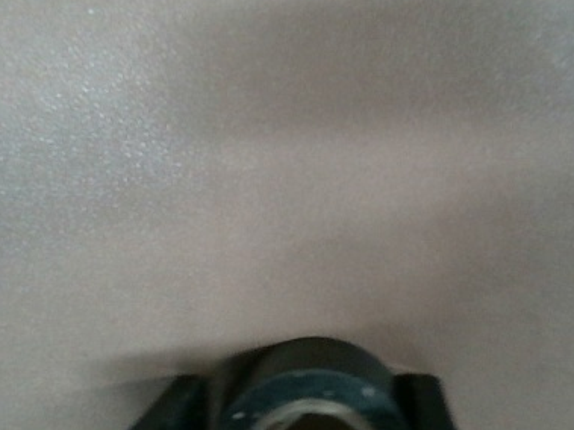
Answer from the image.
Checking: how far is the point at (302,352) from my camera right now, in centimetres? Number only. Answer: 13.8
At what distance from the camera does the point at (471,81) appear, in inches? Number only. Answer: 5.2
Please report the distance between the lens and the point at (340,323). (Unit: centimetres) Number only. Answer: 14.6
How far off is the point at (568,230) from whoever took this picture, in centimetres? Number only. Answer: 13.8
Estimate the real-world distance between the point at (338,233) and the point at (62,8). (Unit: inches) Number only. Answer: 3.2
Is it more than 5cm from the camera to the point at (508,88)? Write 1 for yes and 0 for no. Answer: 1
